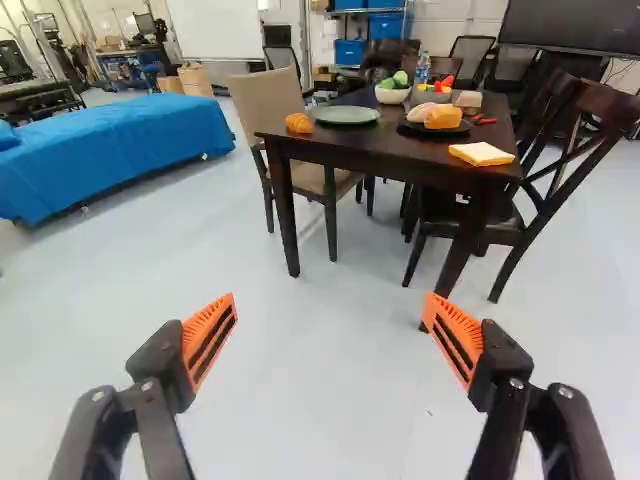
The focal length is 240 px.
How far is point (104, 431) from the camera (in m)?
0.093
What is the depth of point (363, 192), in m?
1.859
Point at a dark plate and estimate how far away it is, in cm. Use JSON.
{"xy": [409, 128], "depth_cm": 81.8}
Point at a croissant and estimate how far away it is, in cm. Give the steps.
Pixel: (297, 124)
Endpoints: (285, 123), (311, 123)
Size in the image = 311 - 285 = 26 px
Physical size ≈ 8.9 cm
Distance = focal length · physical size / size in the image = 240 · 8.9 / 26 = 82.2 cm
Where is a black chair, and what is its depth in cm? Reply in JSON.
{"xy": [548, 216], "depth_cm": 81.7}
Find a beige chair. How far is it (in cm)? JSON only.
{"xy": [268, 105], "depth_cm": 115.1}
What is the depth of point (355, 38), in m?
3.744
